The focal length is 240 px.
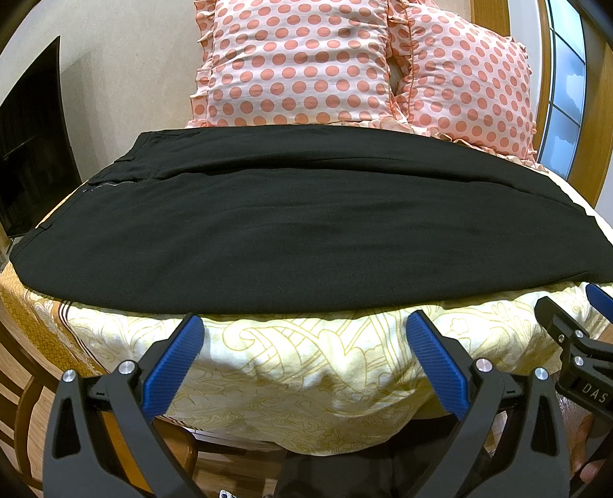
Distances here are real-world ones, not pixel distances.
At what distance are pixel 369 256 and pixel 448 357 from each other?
82 millimetres

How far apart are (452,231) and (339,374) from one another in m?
0.14

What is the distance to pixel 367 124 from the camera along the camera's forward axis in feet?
1.41

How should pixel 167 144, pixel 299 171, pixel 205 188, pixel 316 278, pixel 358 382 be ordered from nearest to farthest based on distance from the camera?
pixel 358 382 → pixel 316 278 → pixel 205 188 → pixel 299 171 → pixel 167 144

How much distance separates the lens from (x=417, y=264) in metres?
0.14

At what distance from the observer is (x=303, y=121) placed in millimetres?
446

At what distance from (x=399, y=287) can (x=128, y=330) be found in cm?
15.3

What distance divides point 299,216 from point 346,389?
12.1 cm

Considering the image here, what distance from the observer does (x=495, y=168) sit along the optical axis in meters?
0.28

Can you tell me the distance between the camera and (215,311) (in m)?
0.12

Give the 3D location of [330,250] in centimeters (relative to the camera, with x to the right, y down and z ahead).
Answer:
(1.5, 0.1, 14.9)

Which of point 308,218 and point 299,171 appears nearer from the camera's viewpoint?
point 308,218

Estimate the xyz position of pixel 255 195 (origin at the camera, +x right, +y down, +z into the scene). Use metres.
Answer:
(-0.044, -0.047, 0.206)

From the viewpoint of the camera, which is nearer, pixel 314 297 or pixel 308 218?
pixel 314 297

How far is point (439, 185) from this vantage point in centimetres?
23.1

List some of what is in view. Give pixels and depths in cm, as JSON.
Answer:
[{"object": "black fabric pants", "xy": [268, 220], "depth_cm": 17.3}]

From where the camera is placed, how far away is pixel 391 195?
204 millimetres

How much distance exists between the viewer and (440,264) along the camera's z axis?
137 millimetres
